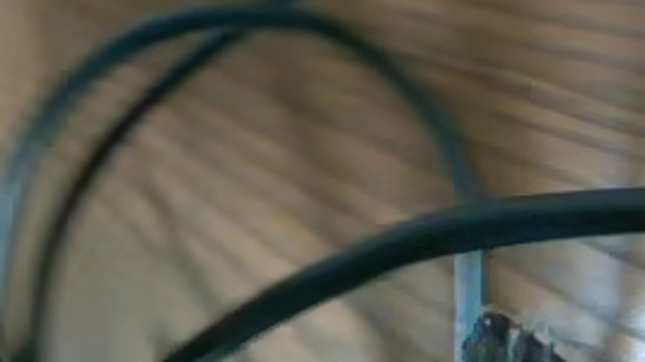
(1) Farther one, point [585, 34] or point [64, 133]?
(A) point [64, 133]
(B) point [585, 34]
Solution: A
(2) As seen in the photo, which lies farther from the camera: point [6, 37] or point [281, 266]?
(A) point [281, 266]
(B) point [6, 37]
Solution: B
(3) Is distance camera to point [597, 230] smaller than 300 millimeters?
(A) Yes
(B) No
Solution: A
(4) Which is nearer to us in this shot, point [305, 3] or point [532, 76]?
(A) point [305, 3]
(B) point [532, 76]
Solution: B
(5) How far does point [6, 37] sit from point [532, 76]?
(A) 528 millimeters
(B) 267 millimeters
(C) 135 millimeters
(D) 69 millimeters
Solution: B
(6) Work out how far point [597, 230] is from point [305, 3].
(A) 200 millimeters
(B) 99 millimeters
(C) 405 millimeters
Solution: B
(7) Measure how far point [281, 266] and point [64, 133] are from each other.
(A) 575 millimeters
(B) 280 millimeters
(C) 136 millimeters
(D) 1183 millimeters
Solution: C
